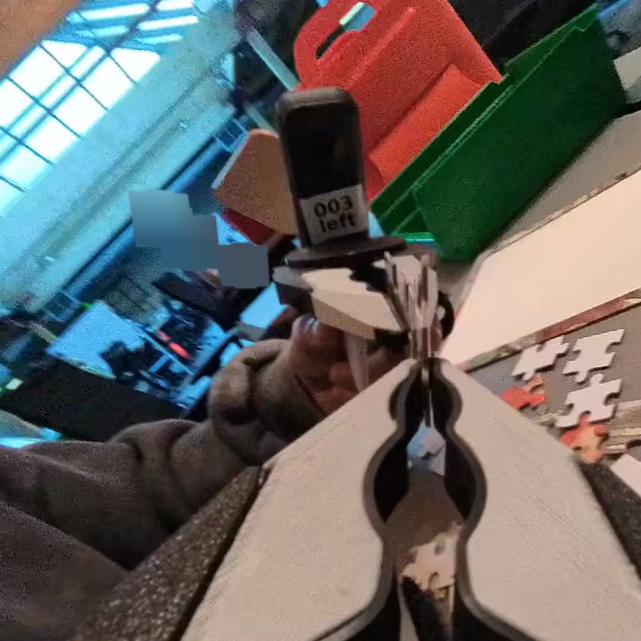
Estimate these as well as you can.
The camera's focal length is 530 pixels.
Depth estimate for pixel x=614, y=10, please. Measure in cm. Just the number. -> 464.8
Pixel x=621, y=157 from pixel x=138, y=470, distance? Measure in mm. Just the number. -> 527
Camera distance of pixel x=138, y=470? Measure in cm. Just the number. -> 46.9
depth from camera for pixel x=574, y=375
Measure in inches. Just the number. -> 12.1
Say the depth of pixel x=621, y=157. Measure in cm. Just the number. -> 50.5
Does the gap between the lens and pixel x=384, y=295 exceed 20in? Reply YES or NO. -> NO
